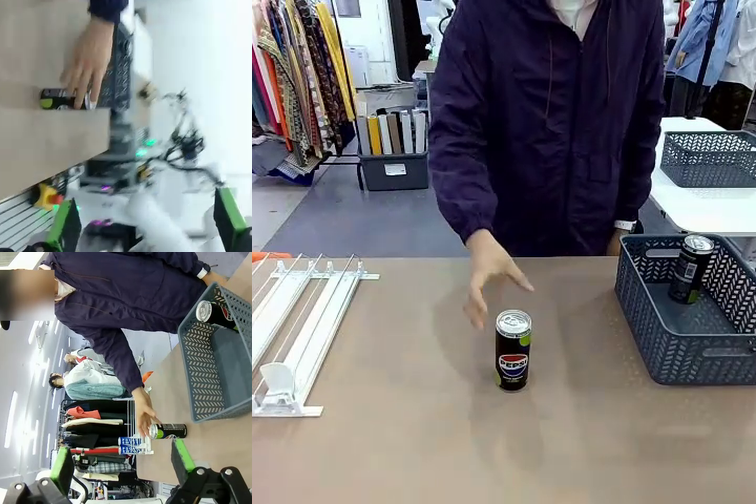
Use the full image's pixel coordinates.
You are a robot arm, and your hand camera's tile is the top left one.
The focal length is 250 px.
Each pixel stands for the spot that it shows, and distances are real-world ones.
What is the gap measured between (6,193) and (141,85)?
2532 millimetres

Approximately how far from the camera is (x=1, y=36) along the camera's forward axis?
1.502 ft

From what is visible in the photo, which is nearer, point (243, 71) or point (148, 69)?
point (148, 69)

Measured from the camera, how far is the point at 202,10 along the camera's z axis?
13.835 feet

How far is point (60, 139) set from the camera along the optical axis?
75.0cm

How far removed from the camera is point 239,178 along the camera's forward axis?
13.664ft

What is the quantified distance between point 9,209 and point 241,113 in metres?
4.181

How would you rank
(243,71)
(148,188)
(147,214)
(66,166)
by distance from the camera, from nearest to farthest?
(66,166), (147,214), (148,188), (243,71)

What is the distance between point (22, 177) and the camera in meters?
0.555

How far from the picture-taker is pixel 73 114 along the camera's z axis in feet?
2.709

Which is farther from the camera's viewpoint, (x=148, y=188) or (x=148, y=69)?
(x=148, y=69)

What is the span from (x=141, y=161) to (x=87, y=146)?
194.4cm

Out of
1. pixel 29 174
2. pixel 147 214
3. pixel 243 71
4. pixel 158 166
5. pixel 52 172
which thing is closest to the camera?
pixel 29 174

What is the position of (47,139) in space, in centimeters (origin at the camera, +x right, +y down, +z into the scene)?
(-21.4, 3.8, 66.6)

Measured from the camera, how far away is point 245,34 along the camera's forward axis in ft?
13.182

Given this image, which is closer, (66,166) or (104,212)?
(66,166)

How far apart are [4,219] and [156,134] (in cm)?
396.4

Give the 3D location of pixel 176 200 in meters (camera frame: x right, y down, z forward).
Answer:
(0.559, 0.825, 2.713)

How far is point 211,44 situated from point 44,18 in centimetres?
416.1

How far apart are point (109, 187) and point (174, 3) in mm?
3518

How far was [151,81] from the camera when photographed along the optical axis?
14.870 ft

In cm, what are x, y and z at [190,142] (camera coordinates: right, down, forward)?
(27.7, 7.3, 107.4)

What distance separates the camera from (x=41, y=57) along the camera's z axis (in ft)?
2.009
